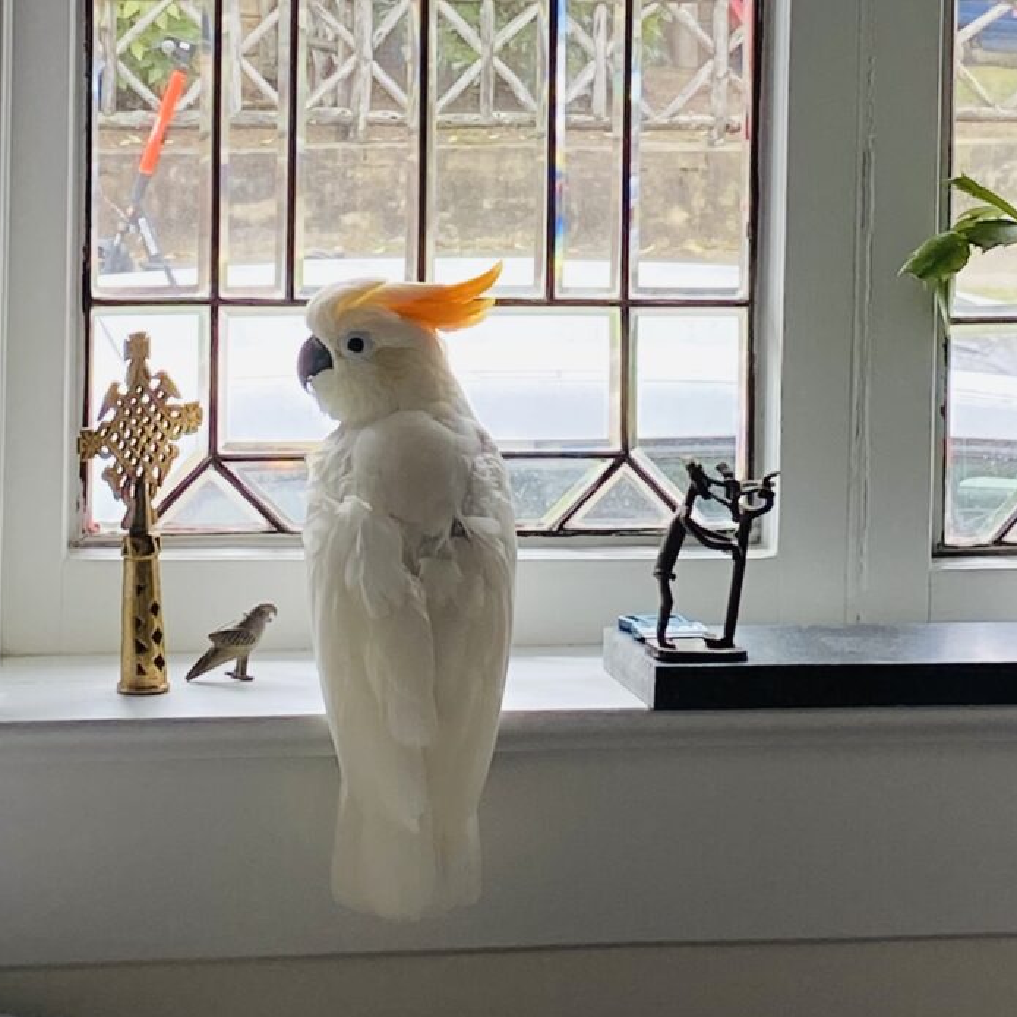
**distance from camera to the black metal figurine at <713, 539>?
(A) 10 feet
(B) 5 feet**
B

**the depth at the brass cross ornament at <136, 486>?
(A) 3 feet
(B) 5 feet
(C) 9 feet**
B

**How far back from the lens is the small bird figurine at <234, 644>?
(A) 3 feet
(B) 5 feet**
B

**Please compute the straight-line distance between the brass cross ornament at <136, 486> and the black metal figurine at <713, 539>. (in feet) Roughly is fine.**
1 foot

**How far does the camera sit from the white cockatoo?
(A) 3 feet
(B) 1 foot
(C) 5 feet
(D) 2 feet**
C

